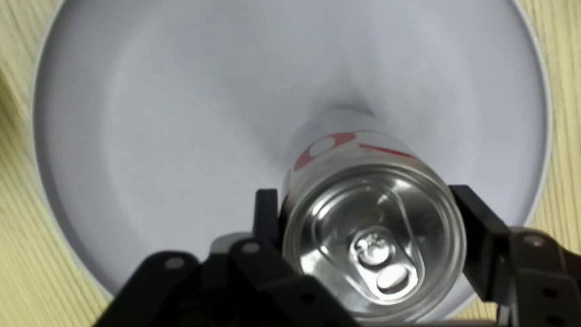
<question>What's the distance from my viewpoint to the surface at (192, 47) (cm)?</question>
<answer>24.4 cm</answer>
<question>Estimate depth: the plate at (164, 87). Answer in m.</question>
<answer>0.252 m</answer>
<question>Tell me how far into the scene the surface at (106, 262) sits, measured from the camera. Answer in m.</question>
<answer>0.281 m</answer>
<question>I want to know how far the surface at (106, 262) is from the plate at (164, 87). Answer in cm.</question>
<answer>11.0 cm</answer>
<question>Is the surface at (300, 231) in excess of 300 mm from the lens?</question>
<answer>No</answer>
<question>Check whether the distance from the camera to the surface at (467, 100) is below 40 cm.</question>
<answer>Yes</answer>
